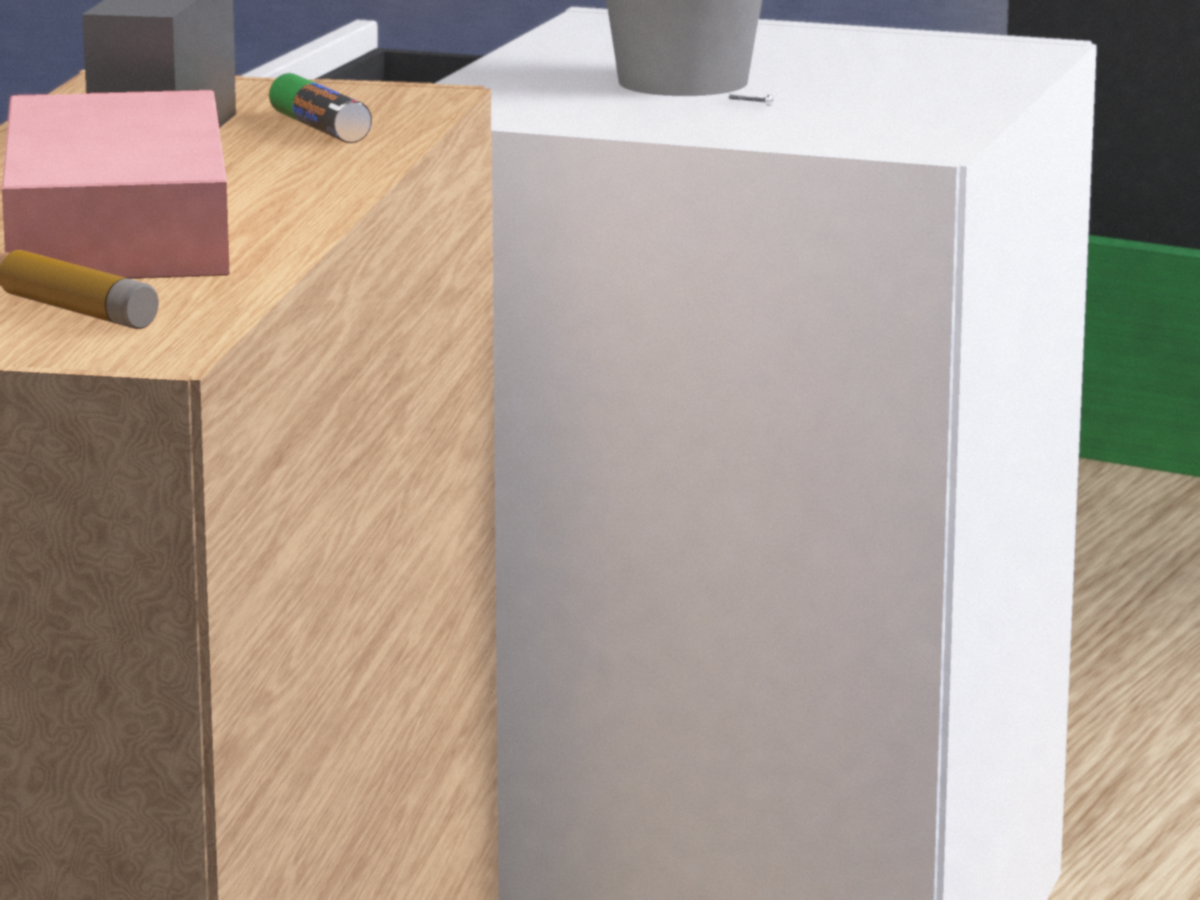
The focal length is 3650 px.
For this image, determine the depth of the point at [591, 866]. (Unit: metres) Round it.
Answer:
1.8 m
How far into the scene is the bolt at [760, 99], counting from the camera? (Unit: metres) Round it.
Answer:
1.7 m
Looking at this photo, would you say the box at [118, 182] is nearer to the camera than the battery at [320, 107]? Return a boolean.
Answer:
true
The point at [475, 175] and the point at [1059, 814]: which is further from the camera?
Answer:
the point at [1059, 814]
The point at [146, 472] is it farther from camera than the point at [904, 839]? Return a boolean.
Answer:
false
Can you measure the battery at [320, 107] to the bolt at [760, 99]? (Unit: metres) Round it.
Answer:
0.3 m
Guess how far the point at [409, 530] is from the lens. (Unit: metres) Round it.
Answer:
1.5 m
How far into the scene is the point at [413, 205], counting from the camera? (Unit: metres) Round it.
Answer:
1.5 m
